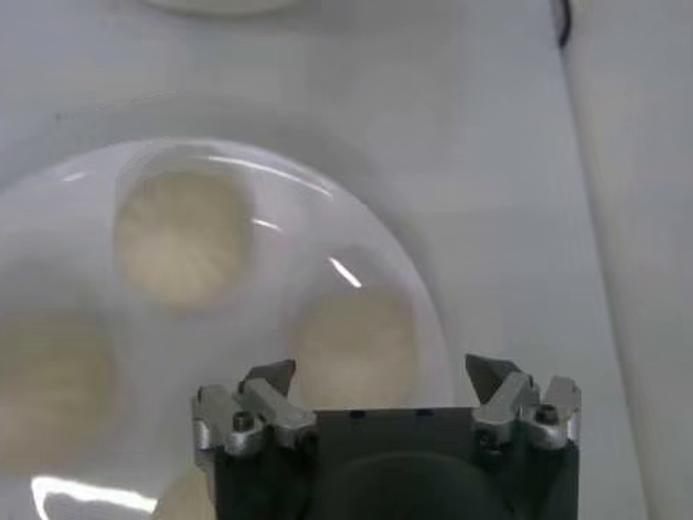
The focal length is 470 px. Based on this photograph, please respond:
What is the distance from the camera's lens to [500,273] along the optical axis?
353 mm

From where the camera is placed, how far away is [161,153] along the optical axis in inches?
11.62

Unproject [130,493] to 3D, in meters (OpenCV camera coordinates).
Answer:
(-0.125, 0.136, 0.272)

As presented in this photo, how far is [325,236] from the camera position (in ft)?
1.038

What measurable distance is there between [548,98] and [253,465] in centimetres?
38.7

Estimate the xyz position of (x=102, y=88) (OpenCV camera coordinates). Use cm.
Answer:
(-16.4, -11.5, 32.2)

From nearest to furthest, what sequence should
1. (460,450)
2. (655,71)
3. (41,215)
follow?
1. (460,450)
2. (41,215)
3. (655,71)

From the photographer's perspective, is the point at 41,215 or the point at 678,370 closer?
the point at 41,215

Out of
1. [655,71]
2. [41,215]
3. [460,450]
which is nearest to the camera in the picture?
[460,450]

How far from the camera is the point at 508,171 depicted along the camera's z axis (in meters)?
0.373

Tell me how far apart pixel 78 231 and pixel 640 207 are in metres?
0.390

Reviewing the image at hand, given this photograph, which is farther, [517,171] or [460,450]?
[517,171]

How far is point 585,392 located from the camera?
1.136 feet

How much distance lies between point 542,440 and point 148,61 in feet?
1.110

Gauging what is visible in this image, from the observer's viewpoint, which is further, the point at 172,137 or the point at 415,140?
the point at 415,140

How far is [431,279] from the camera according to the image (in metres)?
0.340

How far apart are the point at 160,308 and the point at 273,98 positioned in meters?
0.169

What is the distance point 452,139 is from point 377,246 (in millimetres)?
120

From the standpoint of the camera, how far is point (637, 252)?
1.146 ft

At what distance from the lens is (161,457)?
0.280 metres

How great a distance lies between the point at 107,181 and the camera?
28.8 centimetres

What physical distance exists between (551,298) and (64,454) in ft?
1.127

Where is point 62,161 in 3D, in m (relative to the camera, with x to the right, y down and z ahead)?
(-0.182, -0.063, 0.307)
